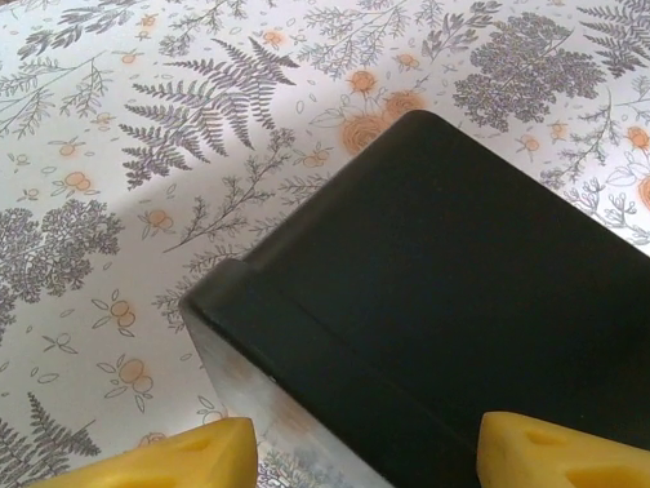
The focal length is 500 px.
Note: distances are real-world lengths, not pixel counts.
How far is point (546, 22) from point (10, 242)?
0.447 metres

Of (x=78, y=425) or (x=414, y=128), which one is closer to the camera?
(x=414, y=128)

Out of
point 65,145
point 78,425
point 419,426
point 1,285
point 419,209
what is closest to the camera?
point 419,426

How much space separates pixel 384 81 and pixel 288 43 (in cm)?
8.3

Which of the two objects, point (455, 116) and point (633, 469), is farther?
point (455, 116)

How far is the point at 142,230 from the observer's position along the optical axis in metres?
0.315

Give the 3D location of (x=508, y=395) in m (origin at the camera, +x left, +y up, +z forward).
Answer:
(-0.039, -0.032, 0.103)

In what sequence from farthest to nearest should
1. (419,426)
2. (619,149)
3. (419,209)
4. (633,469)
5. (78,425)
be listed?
1. (619,149)
2. (78,425)
3. (419,209)
4. (419,426)
5. (633,469)

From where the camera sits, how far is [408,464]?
91mm

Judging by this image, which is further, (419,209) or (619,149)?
(619,149)

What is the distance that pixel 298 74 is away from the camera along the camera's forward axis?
0.385m

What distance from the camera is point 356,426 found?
0.094m

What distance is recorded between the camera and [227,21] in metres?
0.409

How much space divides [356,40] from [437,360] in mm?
357

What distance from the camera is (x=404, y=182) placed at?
12.8 centimetres

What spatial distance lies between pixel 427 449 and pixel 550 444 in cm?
2.5

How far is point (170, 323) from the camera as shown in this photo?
28.7cm

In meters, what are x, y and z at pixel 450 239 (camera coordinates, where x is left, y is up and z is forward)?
(-0.031, 0.001, 0.120)

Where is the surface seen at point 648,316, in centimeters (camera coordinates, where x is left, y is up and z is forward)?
(-7.7, -1.7, 11.4)

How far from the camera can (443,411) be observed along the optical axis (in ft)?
0.330

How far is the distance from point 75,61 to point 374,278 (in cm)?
35.5

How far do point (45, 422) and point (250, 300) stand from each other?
21.3cm

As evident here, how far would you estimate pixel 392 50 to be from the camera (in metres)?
0.405
